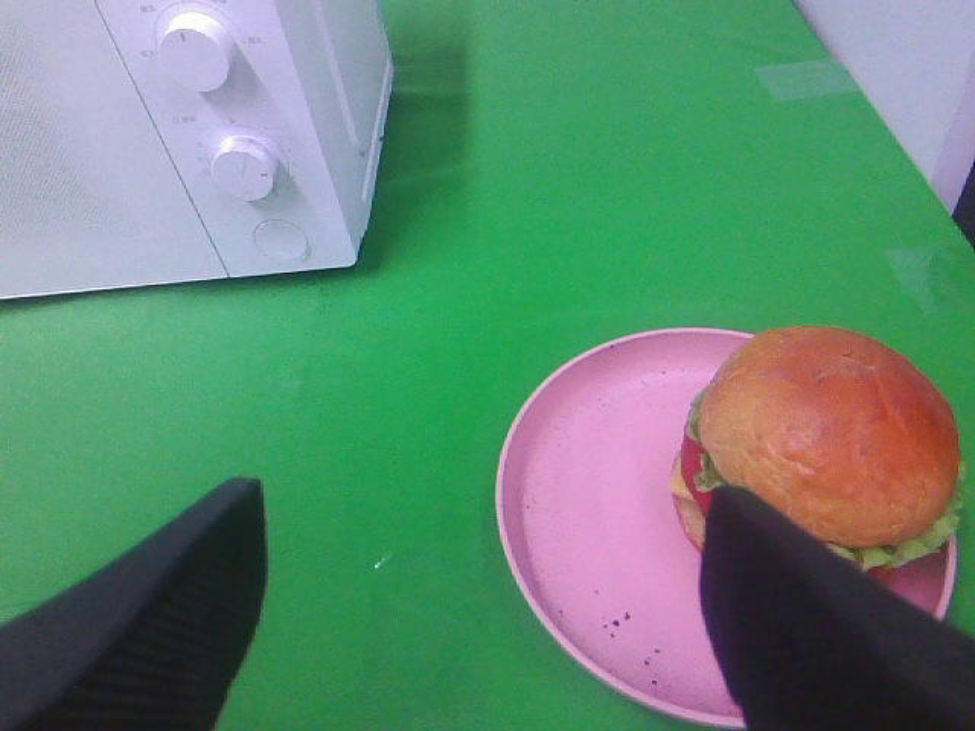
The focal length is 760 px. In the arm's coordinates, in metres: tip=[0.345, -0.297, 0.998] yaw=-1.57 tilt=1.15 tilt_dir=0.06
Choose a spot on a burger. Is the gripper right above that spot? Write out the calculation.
Burger: pixel (831, 434)
Going straight down, the gripper lands: below the image
Offset right in the image ≈ 0.118 m
Offset up in the image ≈ 0.117 m
Image right, in the arm's axes = (cos(yaw), sin(yaw)) = (cos(-1.57), sin(-1.57)) = (0.001, -1.000)
Image up, in the arm's axes = (-sin(yaw), cos(yaw)) = (1.000, 0.001)
Move = offset right × image right + offset up × image up = 0.118 × (0.001, -1.000) + 0.117 × (1.000, 0.001) = (0.117, -0.118) m
New position = tip + move = (0.345, -0.297) + (0.117, -0.118) = (0.462, -0.415) m
Length of the move = √(0.117² + (-0.118)²) = 0.166 m
Lined up (within 0.02 m)? 0.166 ≥ 0.02, so no
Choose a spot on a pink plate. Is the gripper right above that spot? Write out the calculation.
Pink plate: pixel (587, 504)
Going straight down, the gripper lands: below the image
Offset right in the image ≈ 0.028 m
Offset up in the image ≈ 0.158 m
Image right, in the arm's axes = (cos(yaw), sin(yaw)) = (cos(-1.57), sin(-1.57)) = (0.001, -1.000)
Image up, in the arm's axes = (-sin(yaw), cos(yaw)) = (1.000, 0.001)
Move = offset right × image right + offset up × image up = 0.028 × (0.001, -1.000) + 0.158 × (1.000, 0.001) = (0.158, -0.028) m
New position = tip + move = (0.345, -0.297) + (0.158, -0.028) = (0.503, -0.325) m
Length of the move = √(0.158² + (-0.028)²) = 0.160 m
Lined up (within 0.02 m)? 0.160 ≥ 0.02, so no
